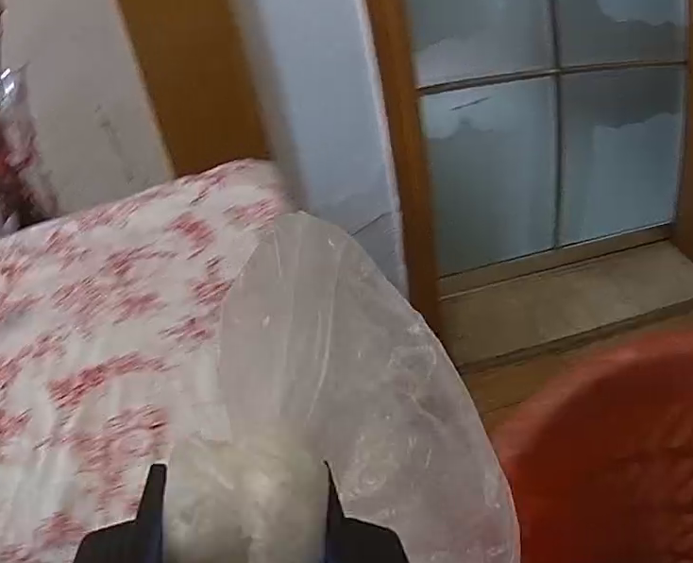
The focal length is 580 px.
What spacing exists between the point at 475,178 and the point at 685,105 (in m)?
0.715

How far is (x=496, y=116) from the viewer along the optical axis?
1.339m

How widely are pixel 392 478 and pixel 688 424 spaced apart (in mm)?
252

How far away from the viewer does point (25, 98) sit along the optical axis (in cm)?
55.1

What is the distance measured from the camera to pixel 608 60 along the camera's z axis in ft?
4.301

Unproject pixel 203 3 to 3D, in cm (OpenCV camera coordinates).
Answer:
(-19.6, -42.3, 78.4)

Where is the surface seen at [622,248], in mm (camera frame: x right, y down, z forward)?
(847, -115, 1630)

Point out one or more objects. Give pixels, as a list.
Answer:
- clear plastic bag (339, 385)

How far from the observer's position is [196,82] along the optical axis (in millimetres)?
847

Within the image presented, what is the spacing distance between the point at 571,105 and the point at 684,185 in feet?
1.586

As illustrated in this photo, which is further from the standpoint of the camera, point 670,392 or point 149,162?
point 149,162

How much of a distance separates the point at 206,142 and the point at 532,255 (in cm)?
102.2

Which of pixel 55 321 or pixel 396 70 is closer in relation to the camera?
pixel 55 321

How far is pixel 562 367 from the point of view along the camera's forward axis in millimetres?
1316

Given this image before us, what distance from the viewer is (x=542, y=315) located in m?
1.453

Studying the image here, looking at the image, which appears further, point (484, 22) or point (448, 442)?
point (484, 22)

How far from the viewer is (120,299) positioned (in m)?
0.366

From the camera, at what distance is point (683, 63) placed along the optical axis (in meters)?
1.348
